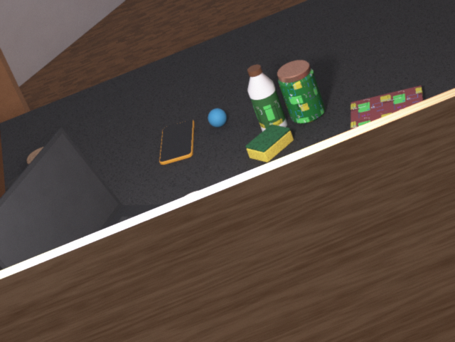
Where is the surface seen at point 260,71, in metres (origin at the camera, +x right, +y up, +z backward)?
(0.071, 0.213, -2.575)

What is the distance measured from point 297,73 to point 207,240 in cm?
90.4

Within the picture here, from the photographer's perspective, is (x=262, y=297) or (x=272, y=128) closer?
(x=262, y=297)

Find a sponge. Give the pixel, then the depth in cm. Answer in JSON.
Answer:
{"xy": [269, 142], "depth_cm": 253.9}

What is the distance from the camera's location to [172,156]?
267.7cm

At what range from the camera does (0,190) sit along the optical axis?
439.7 centimetres

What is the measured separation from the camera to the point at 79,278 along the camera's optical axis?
5.646 ft

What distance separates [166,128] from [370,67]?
19.35 inches

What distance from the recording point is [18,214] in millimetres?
2342

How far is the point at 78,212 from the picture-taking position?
2.461 metres

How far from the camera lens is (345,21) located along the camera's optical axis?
2.980 meters

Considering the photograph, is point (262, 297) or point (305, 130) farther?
point (305, 130)

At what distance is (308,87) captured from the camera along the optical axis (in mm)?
2576

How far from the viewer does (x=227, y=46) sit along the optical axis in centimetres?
307.8

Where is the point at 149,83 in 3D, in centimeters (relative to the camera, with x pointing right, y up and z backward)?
(-19.8, 22.3, -304.9)

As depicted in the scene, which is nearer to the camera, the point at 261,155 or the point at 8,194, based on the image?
the point at 8,194

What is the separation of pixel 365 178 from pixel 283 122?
90.1cm

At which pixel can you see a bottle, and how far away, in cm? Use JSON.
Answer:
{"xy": [264, 99], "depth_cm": 258.7}

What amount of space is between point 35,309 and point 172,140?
1.057 m
